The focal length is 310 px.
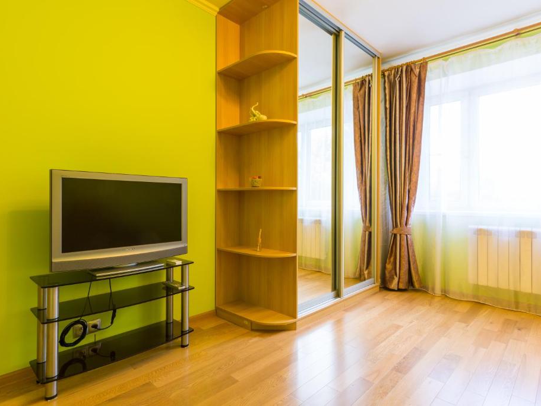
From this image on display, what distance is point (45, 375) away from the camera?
1546 millimetres

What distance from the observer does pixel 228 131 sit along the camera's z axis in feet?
8.82

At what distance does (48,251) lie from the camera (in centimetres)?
184

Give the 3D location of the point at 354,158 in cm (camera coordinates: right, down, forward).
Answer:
(91, -48, 330)

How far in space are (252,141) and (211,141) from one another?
14.3 inches

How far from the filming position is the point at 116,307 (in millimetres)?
1753

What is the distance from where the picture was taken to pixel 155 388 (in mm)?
1667

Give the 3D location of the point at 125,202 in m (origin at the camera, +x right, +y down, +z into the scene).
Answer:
(-0.89, 0.00, 1.89)

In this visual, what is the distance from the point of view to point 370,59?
346 centimetres

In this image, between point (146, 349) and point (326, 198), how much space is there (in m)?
1.90

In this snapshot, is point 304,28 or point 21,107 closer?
point 21,107

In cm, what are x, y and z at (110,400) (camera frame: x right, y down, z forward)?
(-81, 100, 157)

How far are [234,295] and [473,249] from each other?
7.79 ft

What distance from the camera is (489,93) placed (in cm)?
289

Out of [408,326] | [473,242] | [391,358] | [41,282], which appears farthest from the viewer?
[473,242]

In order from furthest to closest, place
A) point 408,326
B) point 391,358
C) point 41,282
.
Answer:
point 408,326 → point 391,358 → point 41,282

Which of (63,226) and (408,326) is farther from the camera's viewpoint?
(408,326)

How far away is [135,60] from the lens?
219 centimetres

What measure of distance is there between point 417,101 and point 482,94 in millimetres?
589

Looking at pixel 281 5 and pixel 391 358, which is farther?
pixel 281 5

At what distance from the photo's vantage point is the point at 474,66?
2.99 metres

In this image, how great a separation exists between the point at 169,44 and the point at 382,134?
7.99ft

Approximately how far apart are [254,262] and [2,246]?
67.1 inches
